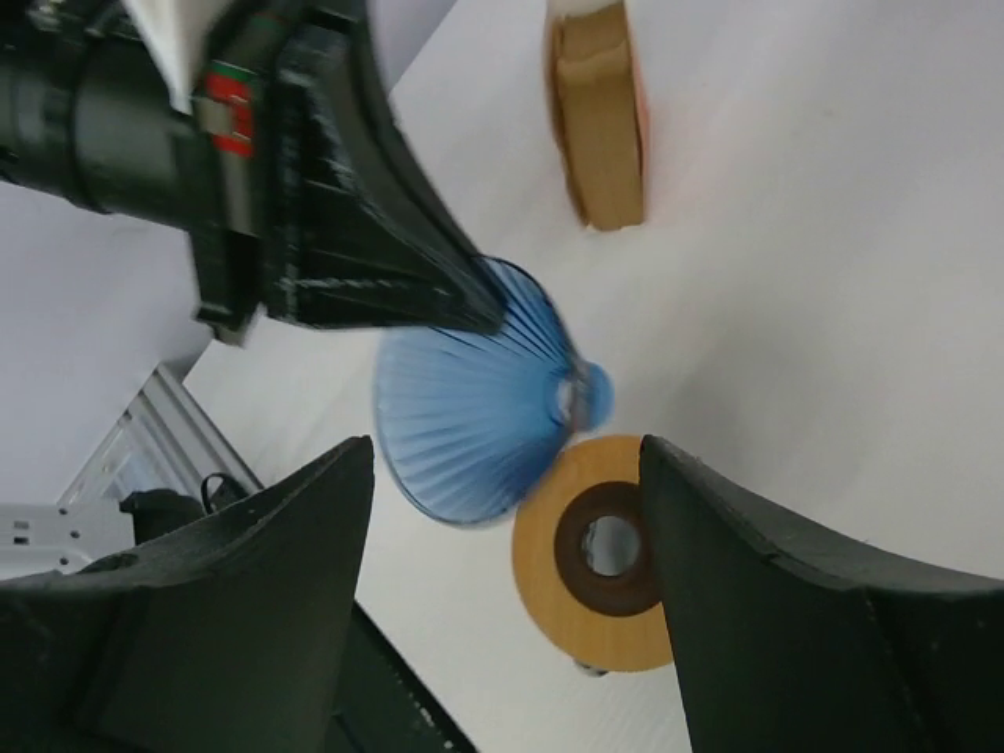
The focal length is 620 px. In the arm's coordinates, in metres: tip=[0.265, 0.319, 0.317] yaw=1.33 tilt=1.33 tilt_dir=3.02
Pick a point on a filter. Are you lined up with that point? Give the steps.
Filter: pixel (479, 411)
Where the gripper would land if lowered vertically: (713, 571)
Error right in the picture ≈ -0.046 m
Error up in the picture ≈ 0.042 m
Picture right, in the arm's axes = (cos(yaw), sin(yaw)) = (cos(1.33), sin(1.33)) = (0.238, 0.971)
Picture up, in the arm's axes = (-sin(yaw), cos(yaw)) = (-0.971, 0.238)
Move = error right × picture right + error up × picture up = -0.046 × (0.238, 0.971) + 0.042 × (-0.971, 0.238) = (-0.052, -0.035) m
New position = tip + move = (0.265, 0.319) + (-0.052, -0.035) = (0.213, 0.284) m
Length of the move = √((-0.052)² + (-0.035)²) = 0.063 m
Lined up (within 0.02 m)? 0.063 ≥ 0.02, so no
